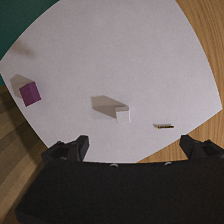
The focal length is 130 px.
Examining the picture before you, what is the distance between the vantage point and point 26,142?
542 millimetres

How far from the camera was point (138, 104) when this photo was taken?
8.78 inches

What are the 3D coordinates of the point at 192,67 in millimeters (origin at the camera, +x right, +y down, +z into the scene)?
(144, -82, 195)

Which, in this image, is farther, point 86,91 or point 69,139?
point 69,139

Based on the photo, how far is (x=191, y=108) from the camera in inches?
8.65

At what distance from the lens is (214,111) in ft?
0.715

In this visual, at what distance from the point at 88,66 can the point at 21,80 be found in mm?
147

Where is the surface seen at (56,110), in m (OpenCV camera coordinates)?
(-0.105, -0.004, 0.234)

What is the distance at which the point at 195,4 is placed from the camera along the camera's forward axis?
15.3 centimetres

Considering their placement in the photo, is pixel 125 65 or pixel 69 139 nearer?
pixel 125 65

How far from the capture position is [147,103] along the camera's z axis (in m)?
0.221

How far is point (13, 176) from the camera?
0.393 m

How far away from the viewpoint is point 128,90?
216mm

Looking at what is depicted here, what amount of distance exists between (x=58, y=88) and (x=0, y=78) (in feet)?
4.030

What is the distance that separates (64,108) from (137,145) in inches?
6.14

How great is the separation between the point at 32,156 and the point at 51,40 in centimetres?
58.1

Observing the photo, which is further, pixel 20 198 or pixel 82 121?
pixel 20 198
